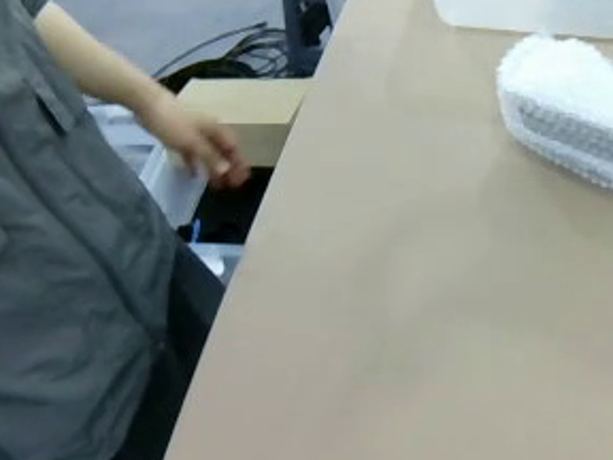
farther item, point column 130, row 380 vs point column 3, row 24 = point column 130, row 380
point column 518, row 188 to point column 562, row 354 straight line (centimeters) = 15.9
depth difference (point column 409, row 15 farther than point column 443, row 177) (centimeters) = 15.4
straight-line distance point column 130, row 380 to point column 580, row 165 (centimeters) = 44.1
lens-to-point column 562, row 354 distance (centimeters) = 51.3
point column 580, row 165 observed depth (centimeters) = 59.2
